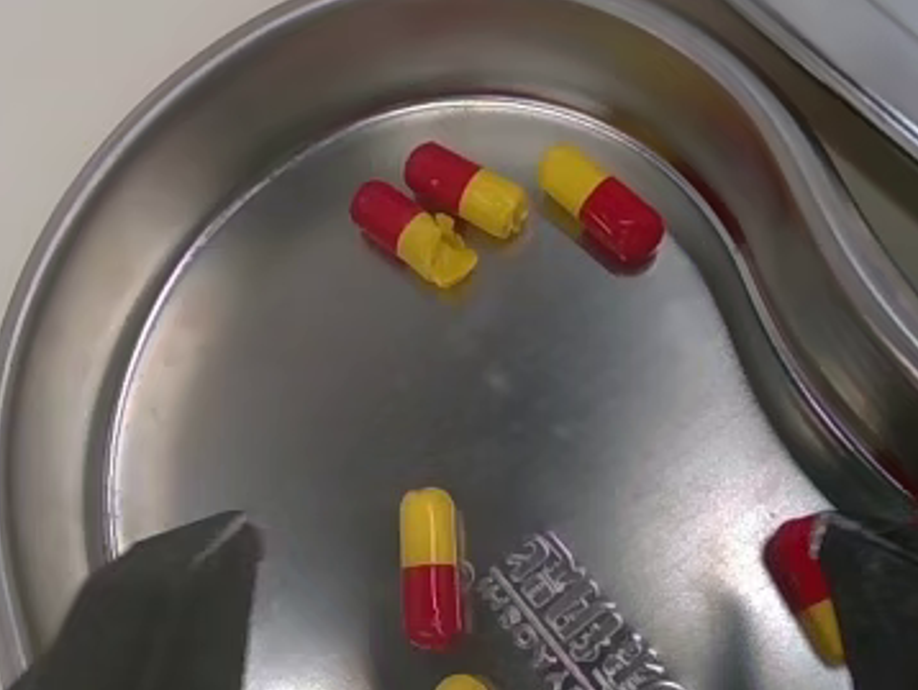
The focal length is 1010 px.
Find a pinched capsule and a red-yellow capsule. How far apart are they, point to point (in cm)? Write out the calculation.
Pinched capsule: pixel (391, 219), depth ≈ 14.4 cm
Red-yellow capsule: pixel (432, 591), depth ≈ 13.2 cm
Difference across the image ≈ 5.2 cm
Depth difference = 14.4 - 13.2 = 1.2 cm
Distance = √(difference across the image² + depth difference²) = √(5.2² + 1.2²) = 5.3 cm
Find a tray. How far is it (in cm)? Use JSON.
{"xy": [208, 352], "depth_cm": 14.9}
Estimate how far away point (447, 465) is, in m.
0.140
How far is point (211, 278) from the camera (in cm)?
15.1
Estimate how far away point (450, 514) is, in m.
0.136
